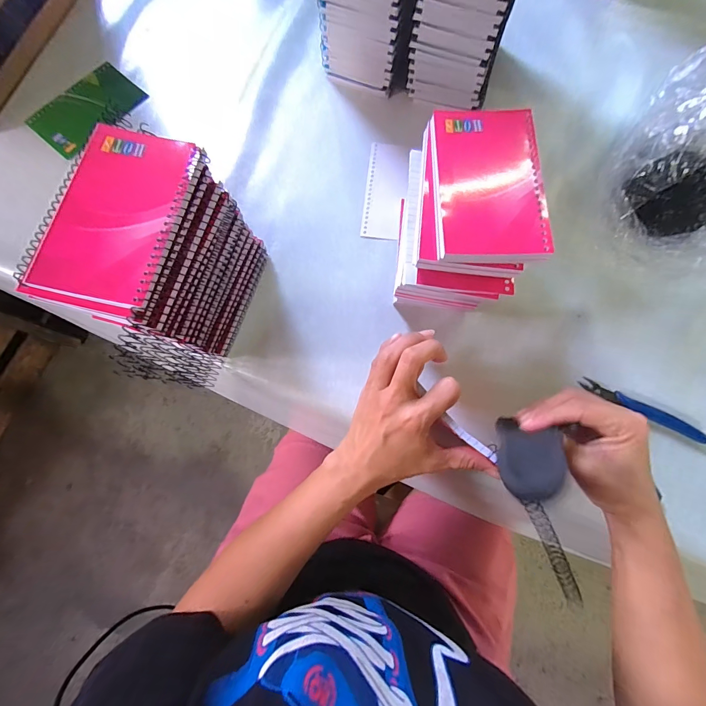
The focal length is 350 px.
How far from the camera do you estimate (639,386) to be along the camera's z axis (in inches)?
14.57

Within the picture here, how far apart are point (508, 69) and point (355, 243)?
0.317m

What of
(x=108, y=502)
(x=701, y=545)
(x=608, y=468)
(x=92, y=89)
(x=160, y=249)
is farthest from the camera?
(x=108, y=502)

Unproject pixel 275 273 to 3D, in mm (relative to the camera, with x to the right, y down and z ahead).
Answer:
(-86, -89, 393)

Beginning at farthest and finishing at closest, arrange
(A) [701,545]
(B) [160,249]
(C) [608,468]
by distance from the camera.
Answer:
(A) [701,545] > (C) [608,468] > (B) [160,249]

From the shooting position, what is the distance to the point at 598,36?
0.464m

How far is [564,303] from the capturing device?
0.380m

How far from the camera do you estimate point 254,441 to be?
112.7 centimetres

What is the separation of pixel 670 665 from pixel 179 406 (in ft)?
3.911

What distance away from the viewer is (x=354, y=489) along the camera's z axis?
290mm

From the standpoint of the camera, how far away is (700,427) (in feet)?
1.162

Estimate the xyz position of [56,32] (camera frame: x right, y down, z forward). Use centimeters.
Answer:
(-38.7, -41.9, 45.9)

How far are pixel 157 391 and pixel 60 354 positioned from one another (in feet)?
1.102

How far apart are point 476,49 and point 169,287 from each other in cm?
39.9

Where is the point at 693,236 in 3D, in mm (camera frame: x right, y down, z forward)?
(334, -115, 346)

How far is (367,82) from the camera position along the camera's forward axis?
1.452ft

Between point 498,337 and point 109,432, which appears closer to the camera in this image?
point 498,337

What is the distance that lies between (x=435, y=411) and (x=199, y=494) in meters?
1.048

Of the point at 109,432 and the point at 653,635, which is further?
the point at 109,432

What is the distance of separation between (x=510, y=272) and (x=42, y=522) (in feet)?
4.643

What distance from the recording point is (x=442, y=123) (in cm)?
28.5

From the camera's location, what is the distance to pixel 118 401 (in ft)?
3.677
